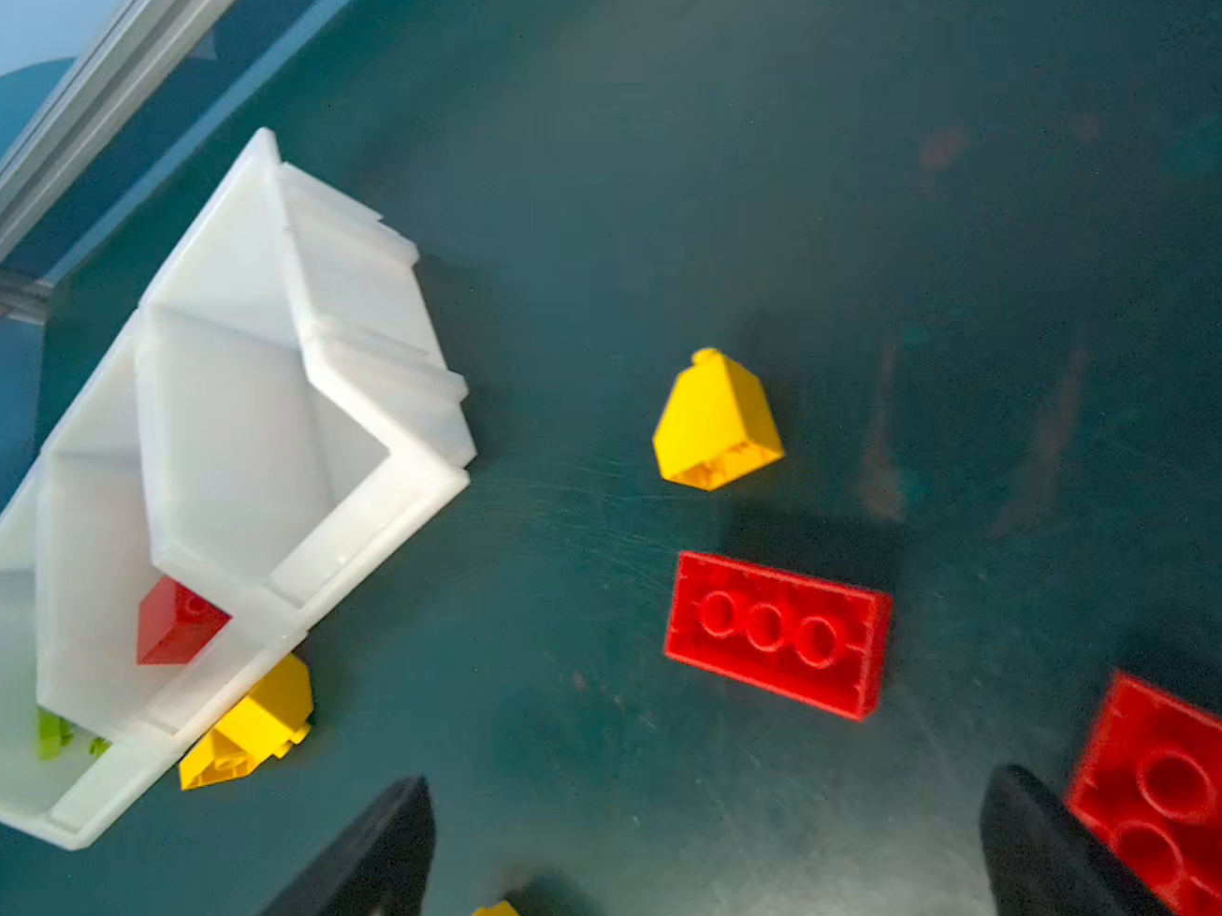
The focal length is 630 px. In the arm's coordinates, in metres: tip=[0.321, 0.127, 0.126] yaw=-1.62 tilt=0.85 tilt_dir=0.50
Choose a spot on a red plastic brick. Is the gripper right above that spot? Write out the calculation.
Red plastic brick: pixel (788, 631)
Going straight down, the gripper lands at: (850, 719)
Error right in the image ~ -0.017 m
Error up in the image ~ 0.022 m
Image right, in the arm's axes = (cos(yaw), sin(yaw)) = (cos(-1.62), sin(-1.62)) = (-0.049, -0.999)
Image up, in the arm's axes = (-sin(yaw), cos(yaw)) = (0.999, -0.049)
Move = error right * image right + error up * image up = -0.017 * (-0.049, -0.999) + 0.022 * (0.999, -0.049) = (0.023, 0.016) m
Goal = tip + move = (0.321, 0.127) + (0.023, 0.016) = (0.344, 0.143) m
Distance to move = sqrt(0.023**2 + 0.016**2) = 0.028 m
Lined up (within 0.02 m)? 0.028 >= 0.02, so no
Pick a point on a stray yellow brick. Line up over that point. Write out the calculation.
Stray yellow brick: pixel (264, 724)
Going straight down, the gripper lands at: (850, 719)
Error right in the image ~ -0.293 m
Error up in the image ~ -0.022 m
Image right, in the arm's axes = (cos(yaw), sin(yaw)) = (cos(-1.62), sin(-1.62)) = (-0.049, -0.999)
Image up, in the arm's axes = (-sin(yaw), cos(yaw)) = (0.999, -0.049)
Move = error right * image right + error up * image up = -0.293 * (-0.049, -0.999) + (-0.022) * (0.999, -0.049) = (-0.008, 0.294) m
Goal = tip + move = (0.321, 0.127) + (-0.008, 0.294) = (0.313, 0.421) m
Distance to move = sqrt((-0.008)**2 + 0.294**2) = 0.294 m
Lined up before moving (within 0.02 m)? 0.294 >= 0.02, so no
